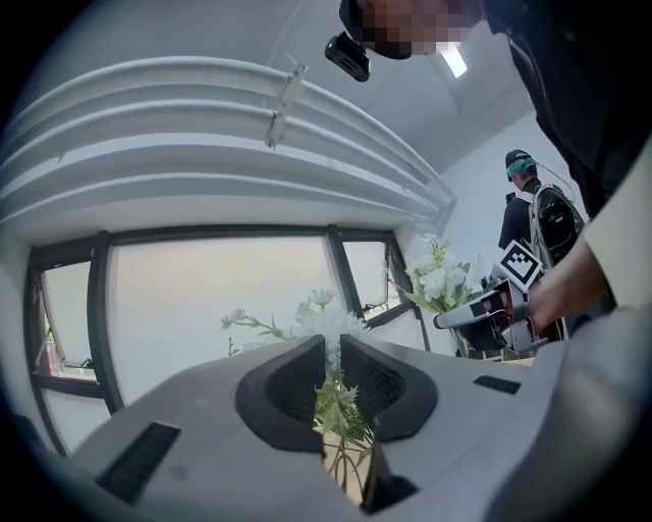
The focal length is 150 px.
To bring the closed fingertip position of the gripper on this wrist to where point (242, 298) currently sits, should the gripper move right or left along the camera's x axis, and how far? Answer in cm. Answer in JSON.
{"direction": "left", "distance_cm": 50.7}

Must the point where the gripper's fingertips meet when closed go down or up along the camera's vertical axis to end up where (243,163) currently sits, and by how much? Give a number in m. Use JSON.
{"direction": "up", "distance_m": 0.550}

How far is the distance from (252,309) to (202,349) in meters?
0.35

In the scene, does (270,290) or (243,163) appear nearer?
(243,163)

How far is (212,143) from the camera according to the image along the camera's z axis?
1.625 ft

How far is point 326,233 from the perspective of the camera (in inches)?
49.22

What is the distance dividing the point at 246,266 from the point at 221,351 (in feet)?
1.65

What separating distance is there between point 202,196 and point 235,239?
358 mm

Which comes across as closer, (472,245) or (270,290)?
(270,290)

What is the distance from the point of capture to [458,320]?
17.8 cm

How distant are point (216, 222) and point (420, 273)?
100.3cm

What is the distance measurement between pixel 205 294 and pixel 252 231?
462mm

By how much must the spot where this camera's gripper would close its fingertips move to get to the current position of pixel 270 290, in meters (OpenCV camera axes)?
(-0.374, 0.129, 0.803)

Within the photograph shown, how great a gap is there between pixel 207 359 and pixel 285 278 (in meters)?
0.66

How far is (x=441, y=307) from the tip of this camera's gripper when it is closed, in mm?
198

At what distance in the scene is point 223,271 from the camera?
0.80m

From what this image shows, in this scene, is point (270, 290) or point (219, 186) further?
point (270, 290)

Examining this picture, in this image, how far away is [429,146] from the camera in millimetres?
1301

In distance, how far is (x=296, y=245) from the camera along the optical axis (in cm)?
111.6

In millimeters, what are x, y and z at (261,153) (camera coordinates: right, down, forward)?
(-338, -536, 638)

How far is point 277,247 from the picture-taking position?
1.03 m

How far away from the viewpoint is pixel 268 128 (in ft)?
1.81

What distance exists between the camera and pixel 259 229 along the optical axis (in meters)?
0.94

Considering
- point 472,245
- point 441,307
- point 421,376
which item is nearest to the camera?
point 421,376

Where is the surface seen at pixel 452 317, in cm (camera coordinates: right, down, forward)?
(18.5, 8.5, 18.5)

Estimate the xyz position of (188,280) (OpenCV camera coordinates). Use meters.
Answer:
(-0.777, 0.112, 0.673)

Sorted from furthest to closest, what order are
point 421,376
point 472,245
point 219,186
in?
1. point 472,245
2. point 219,186
3. point 421,376
